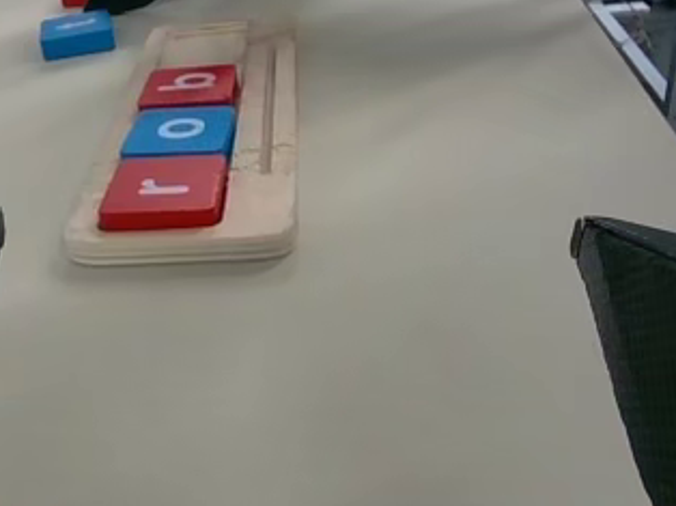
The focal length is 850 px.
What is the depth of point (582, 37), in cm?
33.5
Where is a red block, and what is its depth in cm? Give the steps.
Position in the image: (156, 194)
Endpoints: (107, 196), (225, 190)
Apparent size = √((225 - 107)² + (196 - 190)²) = 118 px
True size ≈ 3.4 cm
Depth = focal length · true size / apparent size = 850 · 3.4 / 118 = 24.5 cm
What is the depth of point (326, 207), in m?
0.253
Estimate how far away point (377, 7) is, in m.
0.387
